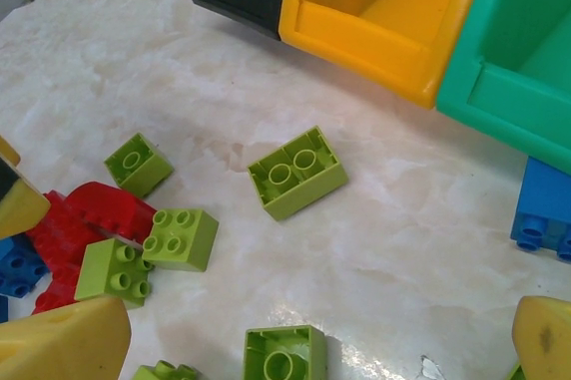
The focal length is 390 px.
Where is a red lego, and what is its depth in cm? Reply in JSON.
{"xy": [107, 206], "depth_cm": 23.7}
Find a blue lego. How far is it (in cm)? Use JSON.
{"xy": [564, 214], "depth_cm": 15.1}
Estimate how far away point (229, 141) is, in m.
0.275
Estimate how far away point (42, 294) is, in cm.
22.8
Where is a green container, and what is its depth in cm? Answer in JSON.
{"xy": [566, 14], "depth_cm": 22.5}
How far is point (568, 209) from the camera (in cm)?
15.2
